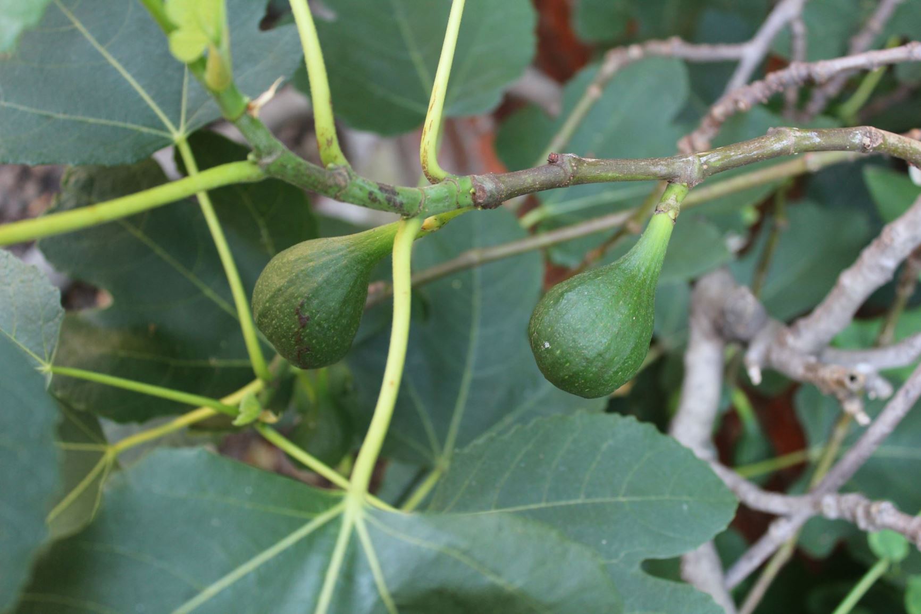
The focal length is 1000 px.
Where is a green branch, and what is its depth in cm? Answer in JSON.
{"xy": [563, 170], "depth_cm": 26.3}
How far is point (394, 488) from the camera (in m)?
0.465
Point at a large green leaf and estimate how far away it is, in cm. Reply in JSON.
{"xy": [165, 284], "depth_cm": 36.8}
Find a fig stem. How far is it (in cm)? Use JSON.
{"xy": [392, 358], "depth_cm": 27.6}
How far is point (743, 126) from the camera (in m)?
0.457
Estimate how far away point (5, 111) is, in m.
0.308
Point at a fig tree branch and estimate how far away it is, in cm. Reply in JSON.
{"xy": [614, 218], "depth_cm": 43.0}
